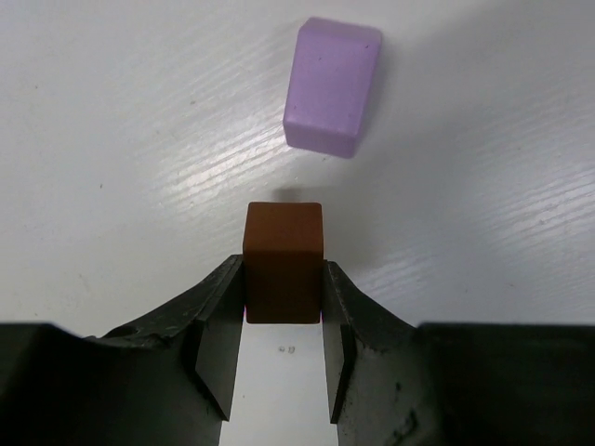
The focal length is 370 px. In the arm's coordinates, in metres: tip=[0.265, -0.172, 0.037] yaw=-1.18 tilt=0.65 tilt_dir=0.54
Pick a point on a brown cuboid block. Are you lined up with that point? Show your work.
Brown cuboid block: pixel (284, 242)
Spot straight below the gripper: (282, 267)
Offset right in the image ≈ 0.003 m
Offset up in the image ≈ 0.014 m
Image right, in the arm's axes = (cos(yaw), sin(yaw)) = (cos(-1.18), sin(-1.18)) = (0.381, -0.925)
Image up, in the arm's axes = (-sin(yaw), cos(yaw)) = (0.925, 0.381)
Move = offset right × image right + offset up × image up = 0.003 × (0.381, -0.925) + 0.014 × (0.925, 0.381) = (0.014, 0.003) m
New position = tip + move = (0.265, -0.172) + (0.014, 0.003) = (0.279, -0.169) m
Distance to move = √(0.014² + 0.003²) = 0.014 m
Lined up (within 0.02 m)? 0.014 < 0.02, so yes
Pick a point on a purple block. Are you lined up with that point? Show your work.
Purple block: pixel (336, 58)
Spot straight below the gripper: (282, 267)
Offset right in the image ≈ 0.019 m
Offset up in the image ≈ 0.079 m
Image right, in the arm's axes = (cos(yaw), sin(yaw)) = (cos(-1.18), sin(-1.18)) = (0.381, -0.925)
Image up, in the arm's axes = (-sin(yaw), cos(yaw)) = (0.925, 0.381)
Move = offset right × image right + offset up × image up = 0.019 × (0.381, -0.925) + 0.079 × (0.925, 0.381) = (0.080, 0.013) m
New position = tip + move = (0.265, -0.172) + (0.080, 0.013) = (0.345, -0.159) m
Distance to move = √(0.080² + 0.013²) = 0.081 m
Lined up (within 0.02 m)? 0.081 ≥ 0.02, so no
